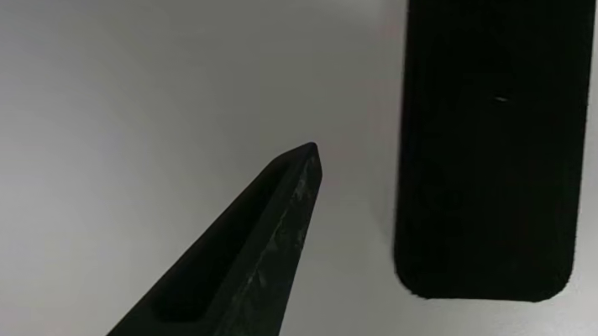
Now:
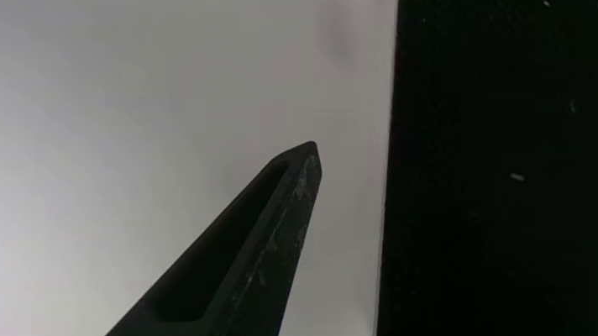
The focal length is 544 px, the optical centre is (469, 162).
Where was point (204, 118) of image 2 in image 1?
[238, 67]
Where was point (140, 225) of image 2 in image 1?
[186, 155]
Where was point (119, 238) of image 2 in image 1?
[168, 167]
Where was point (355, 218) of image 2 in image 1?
[362, 148]
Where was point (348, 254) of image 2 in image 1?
[357, 177]
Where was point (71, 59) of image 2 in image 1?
[127, 18]
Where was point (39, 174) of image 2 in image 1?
[101, 114]
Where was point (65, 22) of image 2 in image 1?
out of view
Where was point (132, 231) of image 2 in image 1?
[179, 160]
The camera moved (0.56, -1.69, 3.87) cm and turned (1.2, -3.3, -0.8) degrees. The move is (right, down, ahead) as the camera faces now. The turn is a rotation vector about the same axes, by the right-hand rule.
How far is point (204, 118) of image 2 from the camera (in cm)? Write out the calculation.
Match in image 1: (238, 67)
Lens distortion: small
Corrected for the turn = (238, 67) rotated by (-1.2, 3.3, 0.8) degrees = (276, 78)
Shift in x = 276 − 204 = 72 px
Pixels from centre = 276 − 469 = -193 px
Depth = (focal length × move right − pixels from centre × move ahead) ÷ shift = (544 × 0.56 − (-193) × 3.87) ÷ 72 = (304.64 − (-746.91)) ÷ 72 = 1051.55 ÷ 72 = 14.6 cm
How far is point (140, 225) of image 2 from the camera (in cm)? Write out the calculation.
Match in image 1: (186, 155)
Lens distortion: small
Corrected for the turn = (186, 155) rotated by (-1.2, 3.3, 0.8) degrees = (225, 163)
Shift in x = 225 − 140 = 85 px
Pixels from centre = 225 − 469 = -244 px
Depth = (focal length × move right − pixels from centre × move ahead) ÷ shift = (544 × 0.56 − (-244) × 3.87) ÷ 85 = (304.64 − (-944.28)) ÷ 85 = 1248.92 ÷ 85 = 14.7 cm
